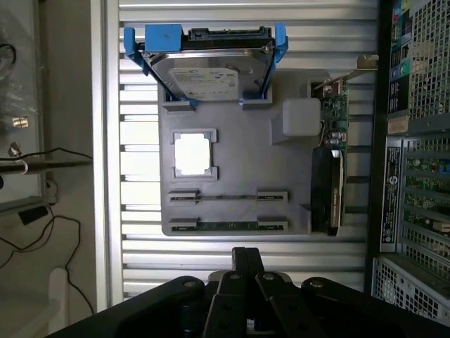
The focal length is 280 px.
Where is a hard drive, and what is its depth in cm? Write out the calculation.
Pixel: (202, 65)
Edge pixels: (137, 63), (276, 63)
Apparent span = 276 − 137 = 139 px
True span ≈ 11.2 cm
Distance = focal length × true span / apparent span = 280 × 11.2 / 139 = 22.6 cm
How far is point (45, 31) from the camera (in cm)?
118.1
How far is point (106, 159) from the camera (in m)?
0.371
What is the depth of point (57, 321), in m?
1.278
